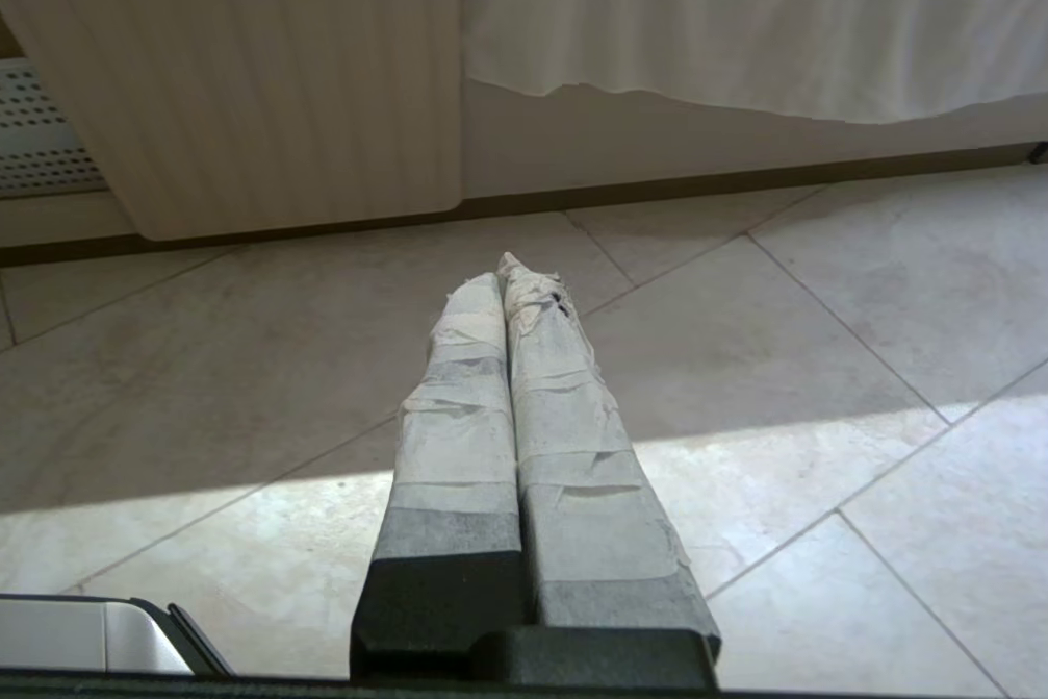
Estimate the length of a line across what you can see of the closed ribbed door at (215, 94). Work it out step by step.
Real span ≈ 41.8 cm
Opposite edges: (51, 94), (460, 94)
Apparent span = 460 − 51 = 409 px
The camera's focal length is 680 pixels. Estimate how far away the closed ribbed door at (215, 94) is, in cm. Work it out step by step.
Distance = focal length × real span / apparent span = 680 × 41.8 / 409 = 69.5 cm
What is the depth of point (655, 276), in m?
0.881
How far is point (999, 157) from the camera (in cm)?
95.6
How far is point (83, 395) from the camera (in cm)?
81.5
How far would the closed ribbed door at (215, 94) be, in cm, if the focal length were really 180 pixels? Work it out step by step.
Distance = focal length × real span / apparent span = 180 × 41.8 / 409 = 18.4 cm
